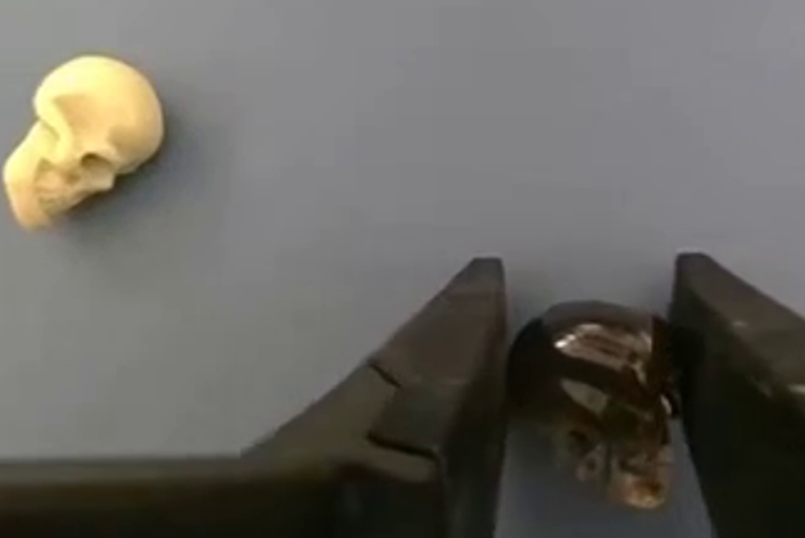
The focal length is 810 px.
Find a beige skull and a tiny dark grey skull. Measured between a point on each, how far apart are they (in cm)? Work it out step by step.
Beige skull: pixel (85, 137), depth ~ 10.5 cm
Tiny dark grey skull: pixel (593, 397), depth ~ 9.7 cm
Offset across the image ~ 7.3 cm
Depth offset = 10.5 - 9.7 = 0.8 cm
Distance = sqrt(offset across the image**2 + depth offset**2) = sqrt(7.3**2 + 0.8**2) = 7.3 cm
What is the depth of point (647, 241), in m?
0.112
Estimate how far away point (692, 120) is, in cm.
11.7
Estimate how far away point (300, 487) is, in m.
0.036
